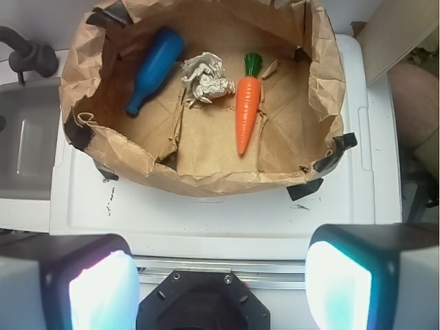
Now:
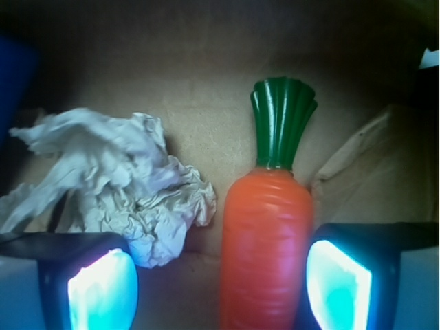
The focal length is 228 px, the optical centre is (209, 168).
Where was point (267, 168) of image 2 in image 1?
[248, 75]
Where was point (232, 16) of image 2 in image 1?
[239, 35]
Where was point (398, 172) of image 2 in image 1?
[288, 80]
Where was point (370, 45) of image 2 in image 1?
[279, 42]
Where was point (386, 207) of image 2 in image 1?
[284, 90]
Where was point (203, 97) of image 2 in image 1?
[230, 59]
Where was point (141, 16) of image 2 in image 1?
[213, 34]
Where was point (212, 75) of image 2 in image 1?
[232, 52]
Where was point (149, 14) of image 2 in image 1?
[215, 33]
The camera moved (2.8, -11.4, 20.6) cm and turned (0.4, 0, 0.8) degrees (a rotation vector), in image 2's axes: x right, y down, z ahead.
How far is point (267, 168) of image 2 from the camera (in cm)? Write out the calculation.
Same point in image 1: (248, 75)
Lens distortion: small
Corrected for the turn = (248, 75) rotated by (-0.4, 0, -0.8) degrees = (247, 76)
Shift in y = 76 - 168 = -92 px
Pixels from centre = 76 - 168 = -92 px
Depth = (focal length * move down - pixels from centre * move ahead) / shift = (228 * (-11.4) - (-92) * 20.6) / (-92) = (-2599.2 - (-1895.2)) / (-92) = -704 / (-92) = 7.7 cm
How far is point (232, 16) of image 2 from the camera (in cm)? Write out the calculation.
Same point in image 1: (239, 35)
Lens distortion: too large to triangulate
Estimated depth ~ 7.9 cm
